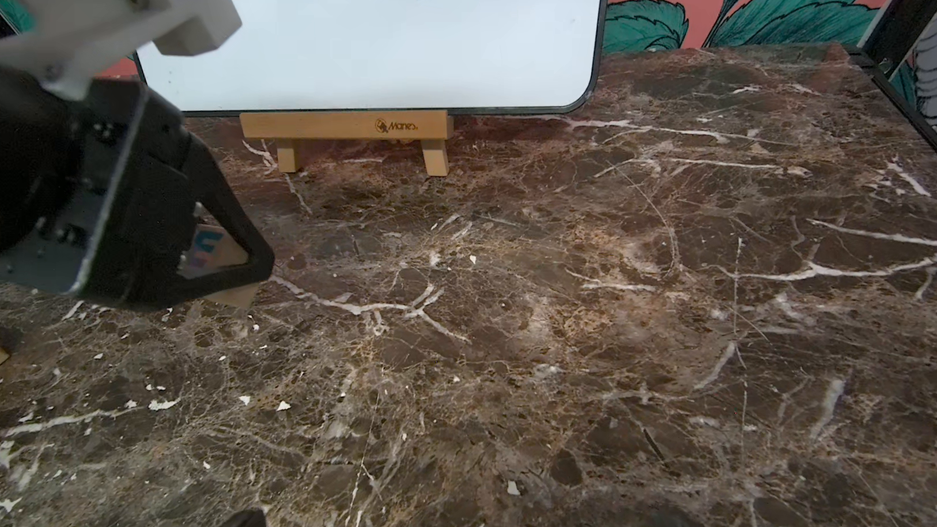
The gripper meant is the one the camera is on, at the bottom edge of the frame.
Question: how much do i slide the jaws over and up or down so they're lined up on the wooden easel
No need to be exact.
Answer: left by 0.03 meters and up by 0.07 meters

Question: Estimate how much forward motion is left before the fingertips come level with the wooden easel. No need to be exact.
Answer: 0.28 meters

